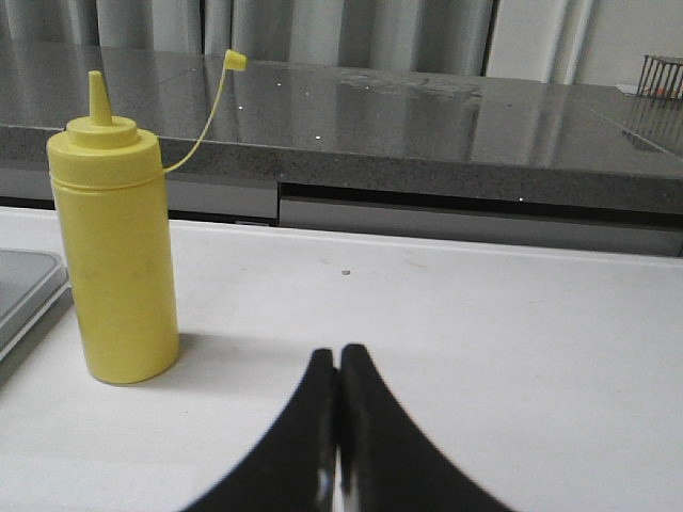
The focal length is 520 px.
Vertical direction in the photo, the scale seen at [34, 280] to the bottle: up.
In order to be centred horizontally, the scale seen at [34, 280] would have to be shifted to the right.
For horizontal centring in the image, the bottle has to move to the right.
